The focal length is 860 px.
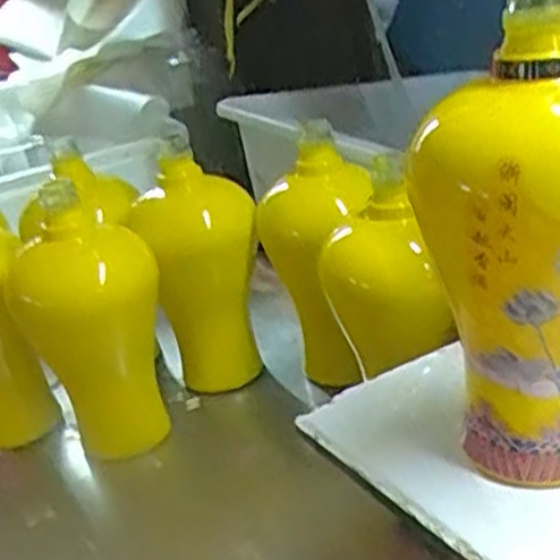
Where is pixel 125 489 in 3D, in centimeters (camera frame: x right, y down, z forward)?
(-11.8, 15.9, 65.0)

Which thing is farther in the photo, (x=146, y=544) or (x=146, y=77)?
(x=146, y=77)

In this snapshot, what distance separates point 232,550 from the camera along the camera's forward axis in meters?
0.566

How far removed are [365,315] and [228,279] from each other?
6.29 inches

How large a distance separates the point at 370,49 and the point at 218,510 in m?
0.628

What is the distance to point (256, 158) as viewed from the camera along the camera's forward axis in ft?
3.135

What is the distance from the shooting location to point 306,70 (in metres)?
1.004

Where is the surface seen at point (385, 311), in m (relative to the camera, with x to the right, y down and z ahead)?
(0.070, 0.020, 0.560)

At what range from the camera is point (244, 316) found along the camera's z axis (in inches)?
28.36

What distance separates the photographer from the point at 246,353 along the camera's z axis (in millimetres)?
736

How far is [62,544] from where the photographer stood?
606 millimetres

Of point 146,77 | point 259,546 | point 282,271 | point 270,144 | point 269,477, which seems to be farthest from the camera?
point 146,77

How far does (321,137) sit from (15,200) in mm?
397

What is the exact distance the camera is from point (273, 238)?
695 millimetres

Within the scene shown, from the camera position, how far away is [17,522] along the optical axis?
0.633 metres

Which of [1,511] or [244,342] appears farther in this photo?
[244,342]

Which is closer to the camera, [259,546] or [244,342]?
[259,546]

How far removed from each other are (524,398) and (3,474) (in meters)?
0.476

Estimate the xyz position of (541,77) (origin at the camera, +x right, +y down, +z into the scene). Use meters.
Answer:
(0.098, -0.076, 0.323)

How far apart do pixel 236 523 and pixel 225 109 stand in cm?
44.4

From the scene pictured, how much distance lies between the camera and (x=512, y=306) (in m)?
0.334

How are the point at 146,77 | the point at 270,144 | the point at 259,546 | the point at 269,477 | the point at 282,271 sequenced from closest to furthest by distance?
the point at 259,546 → the point at 269,477 → the point at 282,271 → the point at 270,144 → the point at 146,77

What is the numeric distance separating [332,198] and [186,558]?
0.948 ft
